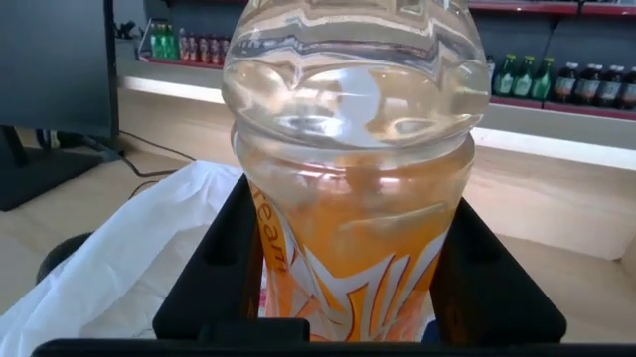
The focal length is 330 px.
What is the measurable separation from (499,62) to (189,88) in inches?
70.89

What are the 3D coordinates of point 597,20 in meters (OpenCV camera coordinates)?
(1.343, -0.758, 1.531)

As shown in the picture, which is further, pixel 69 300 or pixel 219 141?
pixel 219 141

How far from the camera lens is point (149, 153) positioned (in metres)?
0.66

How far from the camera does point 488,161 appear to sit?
443 millimetres

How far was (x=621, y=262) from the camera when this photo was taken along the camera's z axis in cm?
43.0

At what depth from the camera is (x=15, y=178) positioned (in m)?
0.54

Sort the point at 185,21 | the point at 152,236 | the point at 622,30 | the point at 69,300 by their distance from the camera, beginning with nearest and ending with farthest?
the point at 69,300, the point at 152,236, the point at 622,30, the point at 185,21

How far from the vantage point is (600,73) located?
150.8 cm

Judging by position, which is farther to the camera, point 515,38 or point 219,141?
point 515,38

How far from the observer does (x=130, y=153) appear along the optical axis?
658 millimetres

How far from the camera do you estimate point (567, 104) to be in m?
1.57

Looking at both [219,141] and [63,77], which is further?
[219,141]

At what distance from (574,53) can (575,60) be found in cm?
4.0

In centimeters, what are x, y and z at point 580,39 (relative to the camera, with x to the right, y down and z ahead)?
(130.4, -69.0, 157.9)

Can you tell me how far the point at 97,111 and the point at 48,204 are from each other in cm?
17.5

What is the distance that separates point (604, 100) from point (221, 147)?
179.5cm

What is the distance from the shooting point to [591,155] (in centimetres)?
31.3

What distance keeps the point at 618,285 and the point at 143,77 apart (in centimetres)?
68.6

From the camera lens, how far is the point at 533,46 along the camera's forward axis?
1.65 m

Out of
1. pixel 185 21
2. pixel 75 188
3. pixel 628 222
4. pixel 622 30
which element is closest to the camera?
pixel 628 222

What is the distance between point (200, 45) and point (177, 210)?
5.919ft

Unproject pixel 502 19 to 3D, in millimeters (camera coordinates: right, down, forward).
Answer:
(959, -824, 1652)
